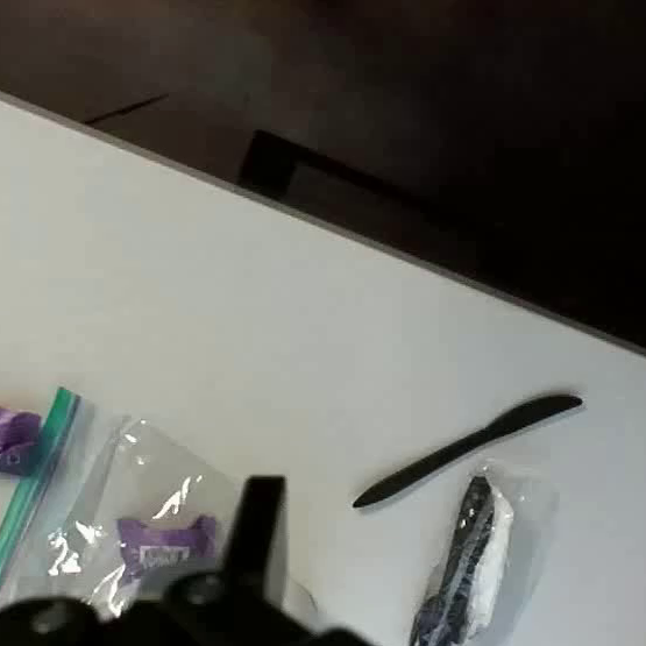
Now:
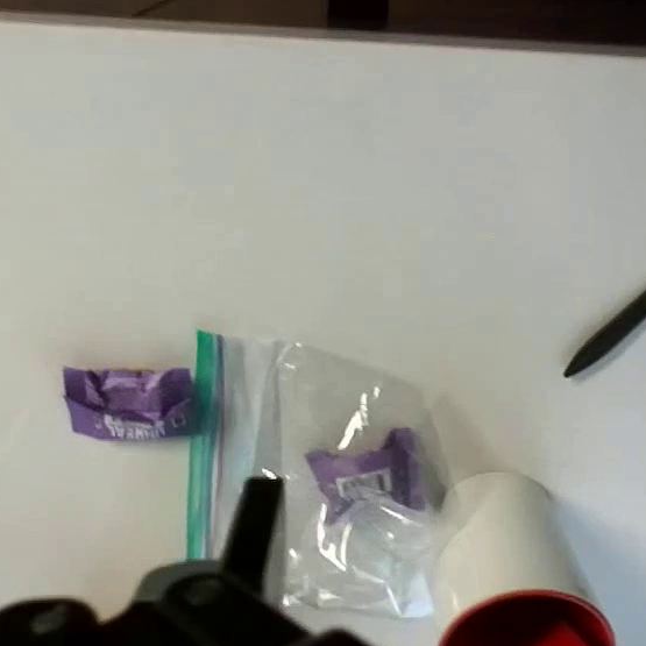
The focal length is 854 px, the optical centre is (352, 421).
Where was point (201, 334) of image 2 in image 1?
[62, 391]
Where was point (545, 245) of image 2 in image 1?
[364, 398]
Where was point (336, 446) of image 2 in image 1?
[150, 517]
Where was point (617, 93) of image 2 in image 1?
[441, 305]
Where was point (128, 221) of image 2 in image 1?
[31, 280]
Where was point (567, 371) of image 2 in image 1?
[356, 503]
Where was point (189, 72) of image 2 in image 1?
[126, 183]
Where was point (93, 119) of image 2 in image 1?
[32, 191]
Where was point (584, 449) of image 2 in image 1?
[353, 571]
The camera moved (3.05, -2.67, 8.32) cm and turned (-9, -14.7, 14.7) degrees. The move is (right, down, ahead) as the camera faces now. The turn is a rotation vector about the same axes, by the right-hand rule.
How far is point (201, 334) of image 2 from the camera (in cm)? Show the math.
In image 1: (62, 391)
Lens distortion: small
With the camera's turn undone = (62, 391) rotated by (9, 14.7, -14.7) degrees = (273, 306)
Shift in x = 273 − 201 = 72 px
Pixels from centre = 273 − 352 = -79 px
Depth = (focal length × move right − pixels from centre × move ahead) ÷ shift = (854 × 3.05 − (-79) × 8.32) ÷ 72 = (2604.7 − (-657.28)) ÷ 72 = 3261.98 ÷ 72 = 45.3 cm
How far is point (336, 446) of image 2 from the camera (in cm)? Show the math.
In image 1: (150, 517)
Lens distortion: small
With the camera's turn undone = (150, 517) rotated by (9, 14.7, -14.7) degrees = (384, 401)
Shift in x = 384 − 336 = 48 px
Pixels from centre = 384 − 352 = 32 px
Depth = (focal length × move right − pixels from centre × move ahead) ÷ shift = (854 × 3.05 − 32 × 8.32) ÷ 48 = (2604.7 − 266.24) ÷ 48 = 2338.46 ÷ 48 = 48.7 cm
